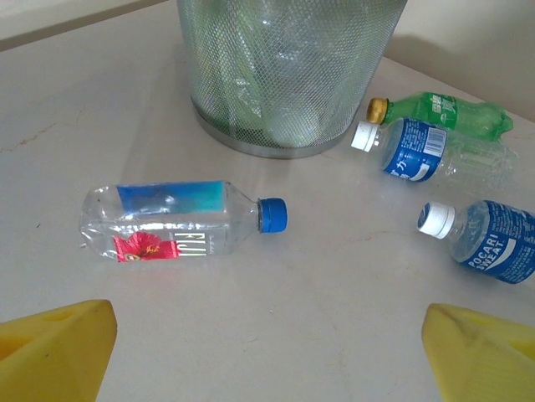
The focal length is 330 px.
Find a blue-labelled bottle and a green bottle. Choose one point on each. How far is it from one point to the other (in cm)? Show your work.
Blue-labelled bottle: pixel (415, 150), depth ≈ 33.1 cm
Green bottle: pixel (483, 121), depth ≈ 37.2 cm
Difference across the image ≈ 10.6 cm
Depth difference = 37.2 − 33.1 = 4.1 cm
Straight-line distance = √(difference across the image² + depth difference²) = √(10.6² + 4.1²) = 11.4 cm
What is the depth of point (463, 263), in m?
0.289
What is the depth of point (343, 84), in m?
0.315
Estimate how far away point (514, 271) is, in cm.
26.8
